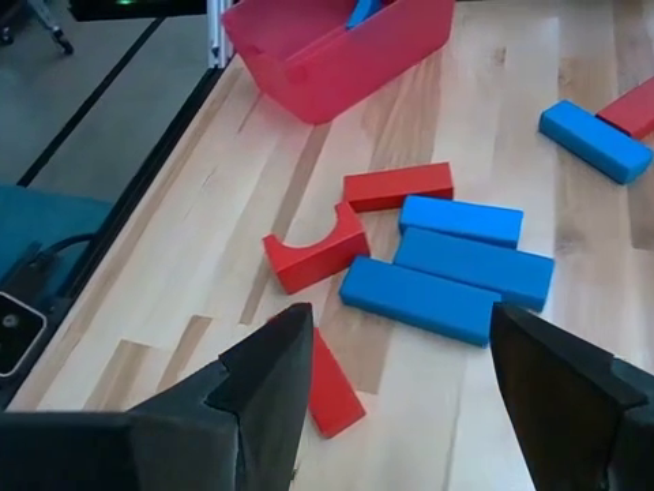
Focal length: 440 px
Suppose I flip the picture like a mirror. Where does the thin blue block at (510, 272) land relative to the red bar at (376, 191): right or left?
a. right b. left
b. left
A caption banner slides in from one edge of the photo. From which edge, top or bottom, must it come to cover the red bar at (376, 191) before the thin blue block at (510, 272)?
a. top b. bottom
a. top
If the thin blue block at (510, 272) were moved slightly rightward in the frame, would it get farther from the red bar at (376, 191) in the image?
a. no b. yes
b. yes
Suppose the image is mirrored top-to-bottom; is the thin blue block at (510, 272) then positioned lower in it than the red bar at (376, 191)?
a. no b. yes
a. no
